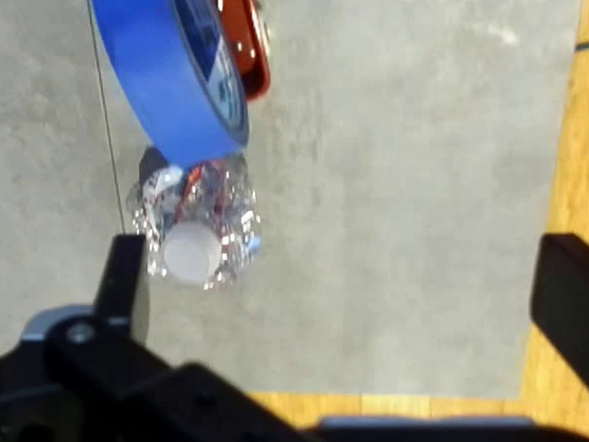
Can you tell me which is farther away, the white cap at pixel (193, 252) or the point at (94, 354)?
The white cap at pixel (193, 252) lies farther out.
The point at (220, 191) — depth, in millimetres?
I'd say 357 millimetres.
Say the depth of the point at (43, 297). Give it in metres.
The camera is 0.415 metres from the point at (43, 297).
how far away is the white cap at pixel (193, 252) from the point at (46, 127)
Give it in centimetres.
Roughly 10.6 centimetres.
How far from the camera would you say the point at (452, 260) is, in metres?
It's about 0.401 metres away.
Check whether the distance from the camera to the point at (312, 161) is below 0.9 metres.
Yes
